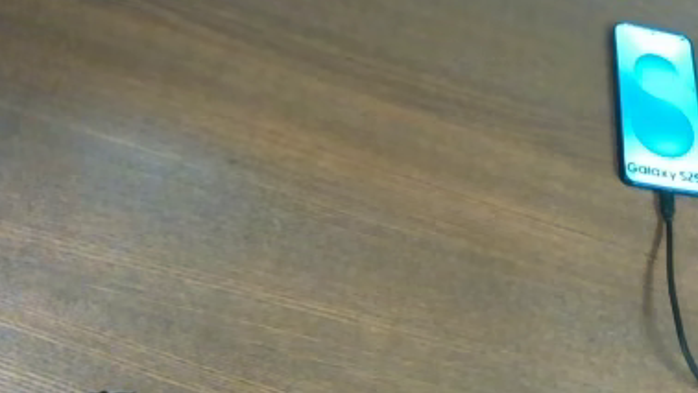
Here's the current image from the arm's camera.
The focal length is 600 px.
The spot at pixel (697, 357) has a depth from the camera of 38.4 centimetres.
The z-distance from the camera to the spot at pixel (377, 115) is 43.7 centimetres.
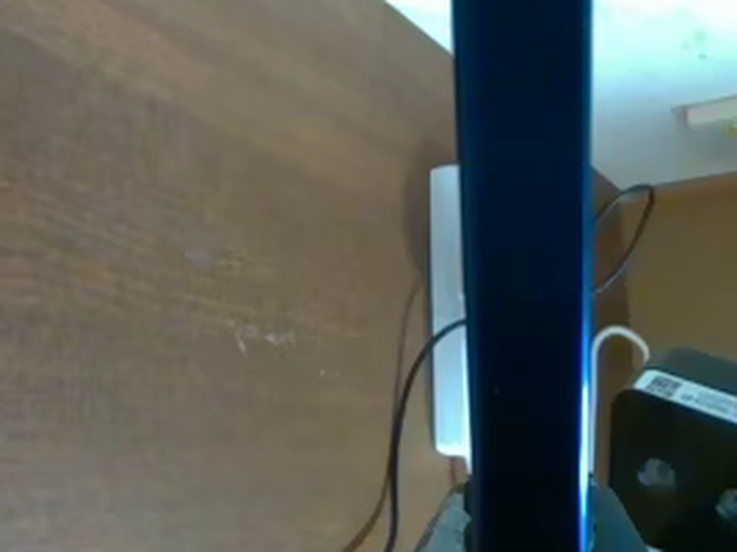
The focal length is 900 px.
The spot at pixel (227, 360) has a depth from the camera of 46.2 centimetres.
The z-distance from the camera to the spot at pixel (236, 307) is 47.1 centimetres.
